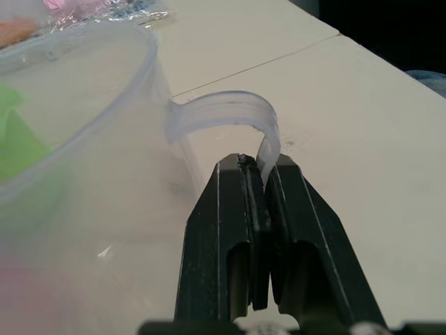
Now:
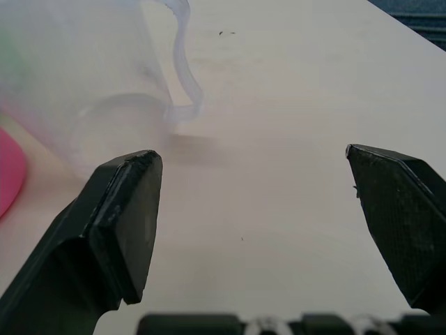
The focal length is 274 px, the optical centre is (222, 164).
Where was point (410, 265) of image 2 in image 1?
on the gripper
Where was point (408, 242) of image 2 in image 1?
on the gripper
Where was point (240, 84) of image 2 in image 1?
hidden
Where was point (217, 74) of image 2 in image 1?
hidden
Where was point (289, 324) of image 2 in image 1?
on the gripper
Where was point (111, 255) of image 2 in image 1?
on the gripper
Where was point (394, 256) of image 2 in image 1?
on the gripper
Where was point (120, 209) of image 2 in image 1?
on the gripper
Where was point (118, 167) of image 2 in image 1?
on the gripper
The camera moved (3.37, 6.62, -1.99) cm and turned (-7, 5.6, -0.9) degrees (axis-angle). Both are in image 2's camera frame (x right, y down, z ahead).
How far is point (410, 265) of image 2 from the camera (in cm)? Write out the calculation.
In image 1: it moves with the camera, so can't triangulate
Estimated depth ≈ 6.6 cm
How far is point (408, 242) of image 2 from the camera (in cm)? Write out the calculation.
In image 1: it moves with the camera, so can't triangulate
Estimated depth ≈ 6.6 cm
